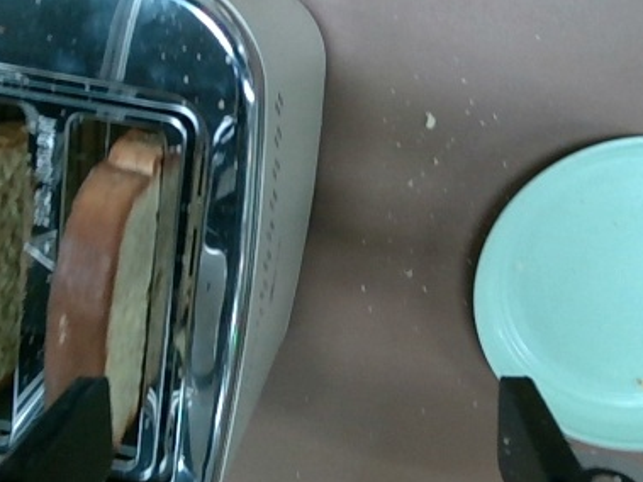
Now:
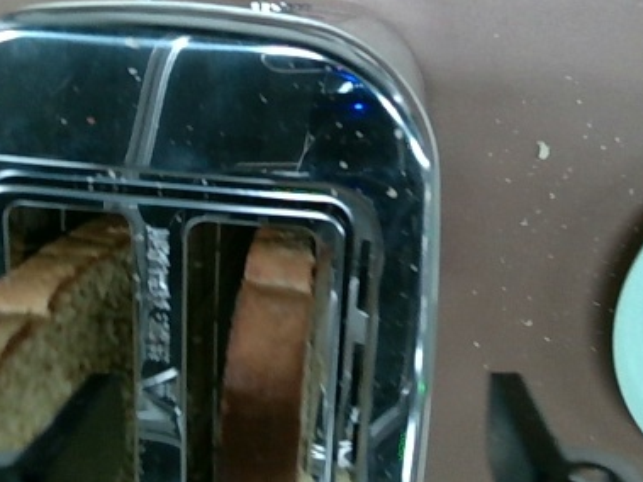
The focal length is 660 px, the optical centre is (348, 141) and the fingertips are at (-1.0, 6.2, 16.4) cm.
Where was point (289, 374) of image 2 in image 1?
[114, 220]
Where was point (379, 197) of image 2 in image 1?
[211, 107]
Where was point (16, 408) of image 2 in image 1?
out of view
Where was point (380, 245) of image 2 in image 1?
[213, 145]
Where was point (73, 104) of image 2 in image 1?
out of view
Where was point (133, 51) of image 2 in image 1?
out of view
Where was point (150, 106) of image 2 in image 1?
[45, 22]
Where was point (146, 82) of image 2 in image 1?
[44, 3]
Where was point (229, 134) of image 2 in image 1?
[103, 49]
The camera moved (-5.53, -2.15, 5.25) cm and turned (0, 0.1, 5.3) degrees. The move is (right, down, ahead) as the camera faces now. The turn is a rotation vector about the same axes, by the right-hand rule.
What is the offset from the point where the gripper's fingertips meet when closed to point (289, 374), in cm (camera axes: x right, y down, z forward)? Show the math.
In image 1: (114, 220)
Lens distortion: small
Without the rotation = (114, 220) rotated by (0, -0.1, -5.3) degrees = (121, 241)
Parallax in x = 121 − 289 = -168 px
Pixels from centre = 121 − 348 = -227 px
Depth = (focal length × move right − pixels from centre × move ahead) / parallax = (660 × (-5.53) − (-227) × 5.25) / (-168) = (-3649.8 − (-1191.75)) / (-168) = -2458.05 / (-168) = 14.6 cm
Right of the camera = (x − centre x) × depth / focal length = (289 − 348) × 14.6 / 660 = -1.3 cm
Down from the camera = (y − centre y) × depth / focal length = (374 − 141) × 14.6 / 660 = 5.2 cm
Offset = (right, down, depth) − fingertips = (-1.3, 5.2, 14.6) − (-1.0, 6.2, 16.4) = (-0.3, -1.0, -1.8) cm
Between the fingers? maybe
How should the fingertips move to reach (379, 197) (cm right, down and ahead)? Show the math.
In image 1: (211, 107)
Lens distortion: small
Without the rotation = (211, 107) rotated by (0, -0.1, -5.3) degrees = (207, 120)
Parallax in x = 207 − 379 = -172 px
Pixels from centre = 207 − 348 = -141 px
Depth = (focal length × move right − pixels from centre × move ahead) / parallax = (660 × (-5.53) − (-141) × 5.25) / (-172) = (-3649.8 − (-740.25)) / (-172) = -2909.55 / (-172) = 16.9 cm
Right of the camera = (x − centre x) × depth / focal length = (379 − 348) × 16.9 / 660 = 0.8 cm
Down from the camera = (y − centre y) × depth / focal length = (197 − 141) × 16.9 / 660 = 1.4 cm
Offset = (right, down, depth) − fingertips = (0.8, 1.4, 16.9) − (-1.0, 6.2, 16.4) = (1.8, -4.8, 0.5) cm
Between the fingers? no
